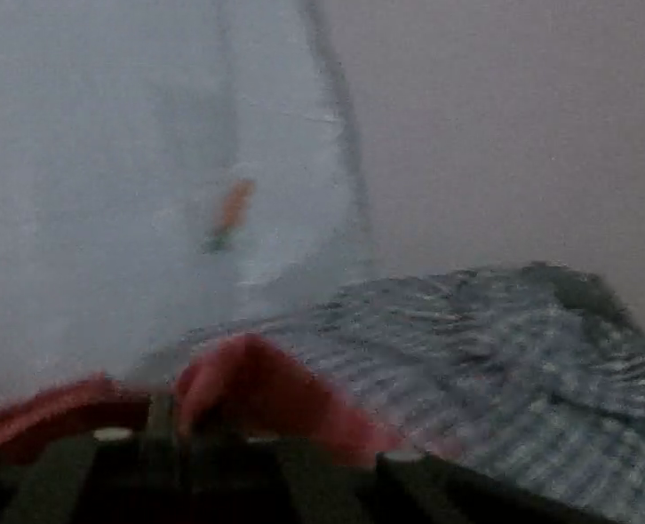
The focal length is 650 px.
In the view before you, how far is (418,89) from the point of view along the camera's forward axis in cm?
46.4

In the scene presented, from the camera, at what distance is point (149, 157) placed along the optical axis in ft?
1.626

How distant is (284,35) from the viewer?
540mm

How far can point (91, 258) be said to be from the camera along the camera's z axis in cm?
48.6

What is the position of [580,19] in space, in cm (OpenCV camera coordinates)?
(14.2, -12.5, 31.5)

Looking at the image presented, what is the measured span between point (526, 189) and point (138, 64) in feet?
0.969

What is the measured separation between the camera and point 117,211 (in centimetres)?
49.0

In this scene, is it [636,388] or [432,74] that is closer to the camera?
[636,388]

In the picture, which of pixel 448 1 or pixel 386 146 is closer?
pixel 448 1

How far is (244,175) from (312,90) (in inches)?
3.88

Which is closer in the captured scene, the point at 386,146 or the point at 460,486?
the point at 460,486

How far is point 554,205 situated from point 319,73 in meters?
0.259

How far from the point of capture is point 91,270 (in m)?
0.488

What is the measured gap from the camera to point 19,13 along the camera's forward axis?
0.405m

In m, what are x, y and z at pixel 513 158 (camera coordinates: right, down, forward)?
(0.125, -0.065, 0.410)

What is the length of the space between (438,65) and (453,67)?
1.4cm

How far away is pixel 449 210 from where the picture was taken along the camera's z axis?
49.3 cm
